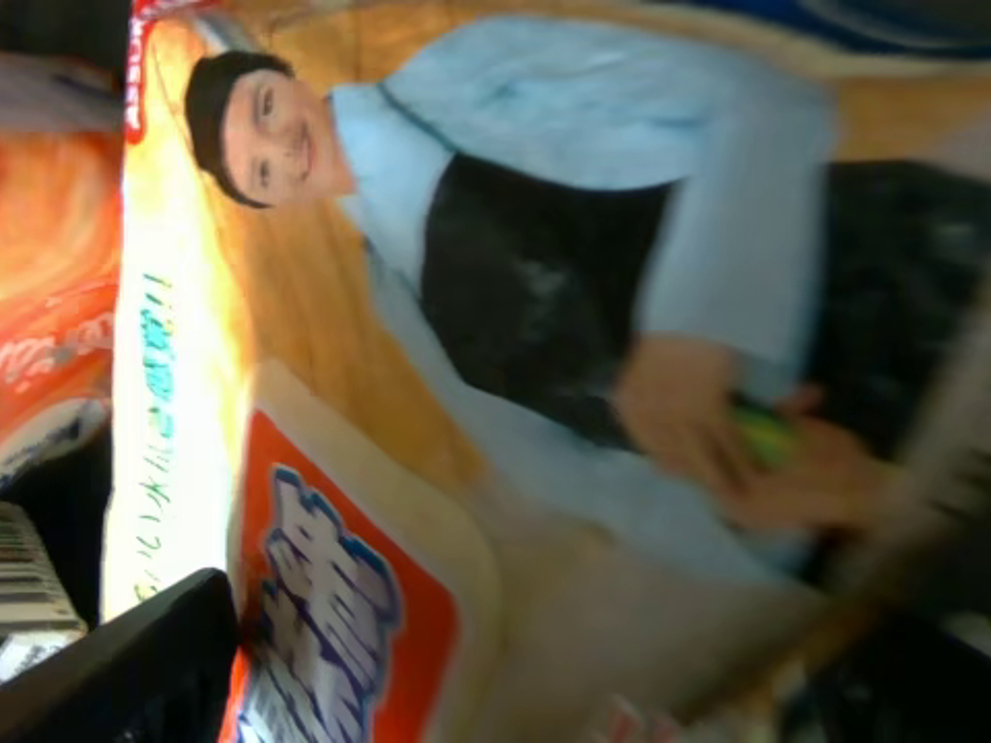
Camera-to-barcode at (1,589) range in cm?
approx. 11.6 cm
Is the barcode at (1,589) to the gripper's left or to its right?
left
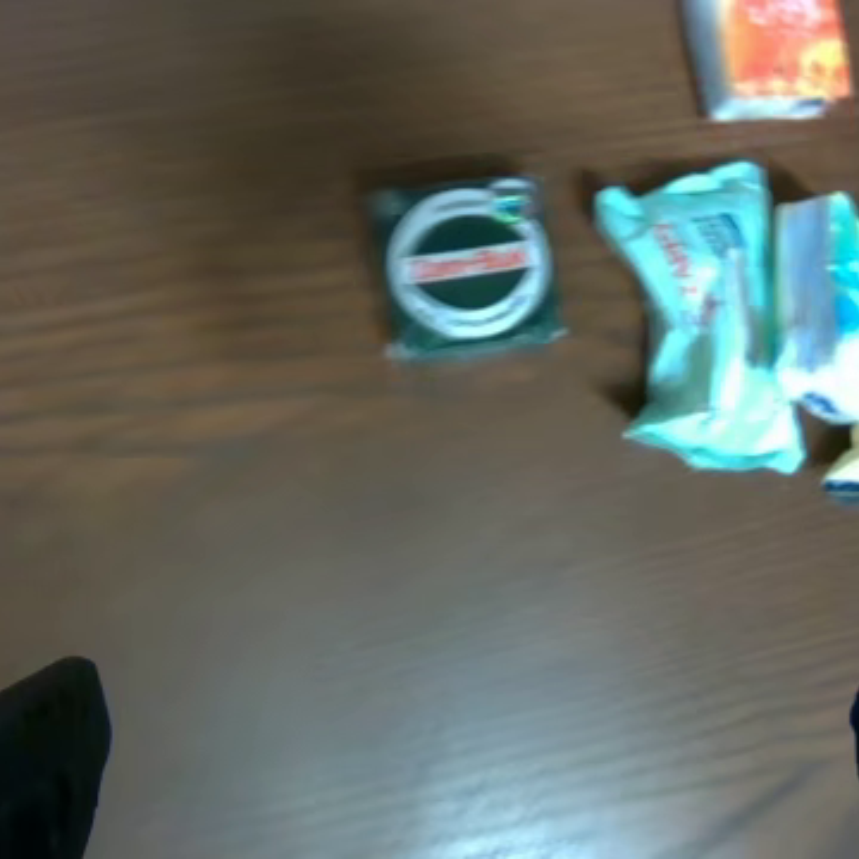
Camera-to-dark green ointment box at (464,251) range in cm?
approx. 28.6 cm
